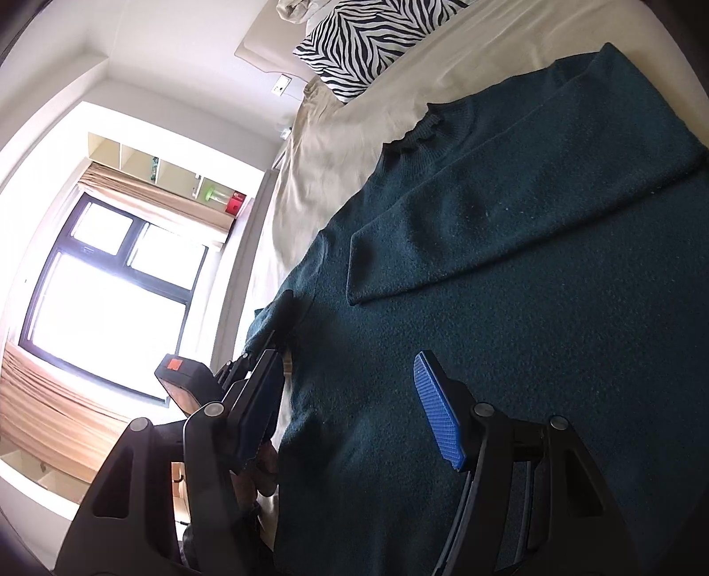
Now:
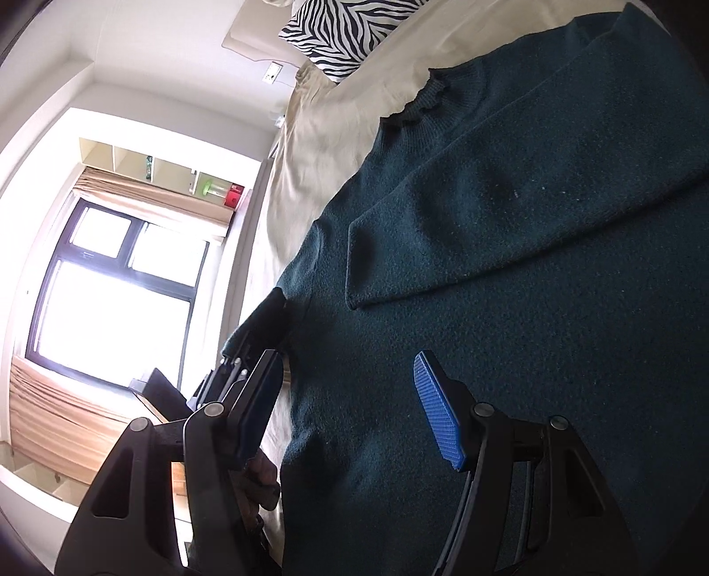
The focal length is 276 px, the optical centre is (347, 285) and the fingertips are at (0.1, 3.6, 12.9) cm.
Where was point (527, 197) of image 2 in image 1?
[494, 216]
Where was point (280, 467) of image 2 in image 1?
[278, 449]
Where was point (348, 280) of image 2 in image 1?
[349, 281]
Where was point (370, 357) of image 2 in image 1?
[365, 344]
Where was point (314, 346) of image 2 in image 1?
[316, 337]
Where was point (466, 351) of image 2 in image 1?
[443, 334]
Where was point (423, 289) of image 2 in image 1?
[410, 287]
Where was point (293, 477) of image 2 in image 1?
[290, 457]
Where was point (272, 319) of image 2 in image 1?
[283, 316]
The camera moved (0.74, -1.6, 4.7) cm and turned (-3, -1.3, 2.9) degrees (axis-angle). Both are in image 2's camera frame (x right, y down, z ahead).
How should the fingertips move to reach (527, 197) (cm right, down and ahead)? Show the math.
In image 1: (494, 216)
Lens distortion: too large to triangulate
Depth by eye ≈ 13.1 cm
Right of the camera ≈ 10.6 cm
Down from the camera ≈ -5.1 cm
From the fingertips = (right, down, depth) - fingertips = (10.6, -5.1, 13.1) - (0.1, 3.6, 12.9) = (10.5, -8.7, 0.2) cm
If I closed now, would that point be between the fingertips? no
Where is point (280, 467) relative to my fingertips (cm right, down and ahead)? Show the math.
In image 1: (278, 449)
Lens distortion: too large to triangulate
Depth by eye ≈ 26.7 cm
Right of the camera ≈ -7.8 cm
Down from the camera ≈ 21.6 cm
From the fingertips = (right, down, depth) - fingertips = (-7.8, 21.6, 26.7) - (0.1, 3.6, 12.9) = (-7.9, 18.0, 13.8) cm
If I closed now, would that point be between the fingertips? no
